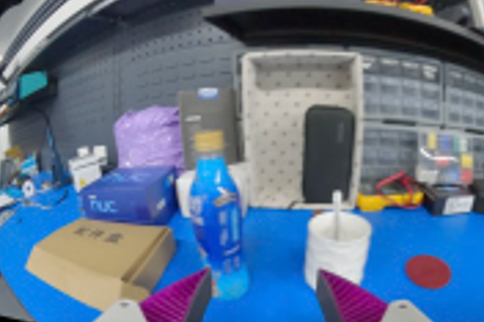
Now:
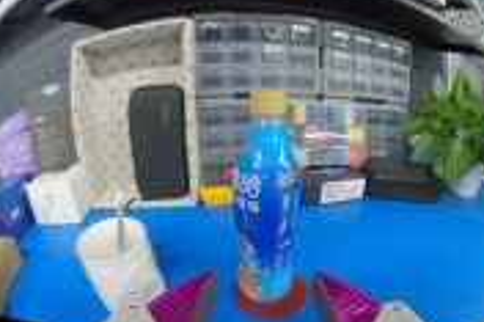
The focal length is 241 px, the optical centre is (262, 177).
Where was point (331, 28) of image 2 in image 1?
[449, 69]
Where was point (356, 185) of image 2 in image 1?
[467, 201]
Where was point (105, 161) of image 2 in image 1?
[264, 165]
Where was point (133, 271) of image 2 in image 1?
[362, 249]
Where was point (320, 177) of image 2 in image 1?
[444, 193]
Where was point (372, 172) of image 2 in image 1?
[479, 191]
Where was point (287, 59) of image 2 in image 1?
[420, 93]
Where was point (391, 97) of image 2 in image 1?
out of view
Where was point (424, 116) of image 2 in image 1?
out of view
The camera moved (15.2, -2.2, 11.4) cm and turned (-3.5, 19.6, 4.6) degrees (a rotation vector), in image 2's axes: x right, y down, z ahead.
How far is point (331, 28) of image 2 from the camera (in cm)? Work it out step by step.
Same point in image 1: (449, 69)
Lens distortion: too large to triangulate
Depth ≈ 45.4 cm
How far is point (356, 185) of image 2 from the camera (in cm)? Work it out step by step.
Same point in image 1: (467, 201)
Lens distortion: too large to triangulate
Depth ≈ 46.7 cm
